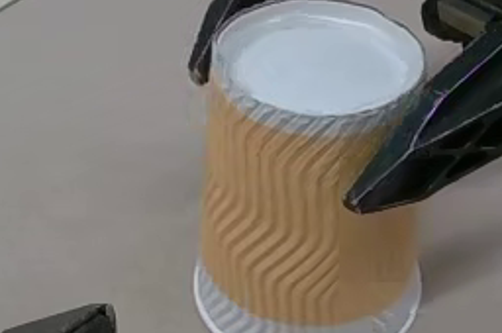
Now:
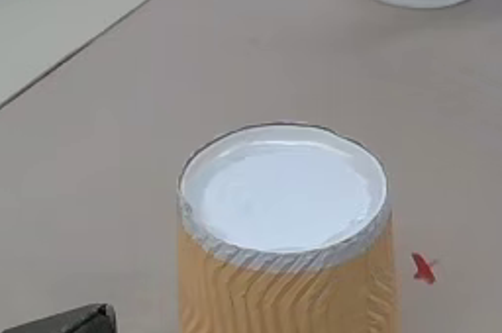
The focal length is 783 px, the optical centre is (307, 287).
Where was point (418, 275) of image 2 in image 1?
hidden
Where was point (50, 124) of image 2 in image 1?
[84, 8]
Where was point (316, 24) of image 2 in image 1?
out of view
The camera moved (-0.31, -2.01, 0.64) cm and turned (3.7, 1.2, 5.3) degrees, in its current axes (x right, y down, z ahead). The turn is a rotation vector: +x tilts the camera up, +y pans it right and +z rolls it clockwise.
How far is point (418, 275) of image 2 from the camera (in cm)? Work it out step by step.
Match in image 1: hidden, so can't triangulate
Depth ≈ 27.7 cm
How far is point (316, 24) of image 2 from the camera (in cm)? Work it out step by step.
Match in image 1: out of view, so can't triangulate
Depth ≈ 40.6 cm
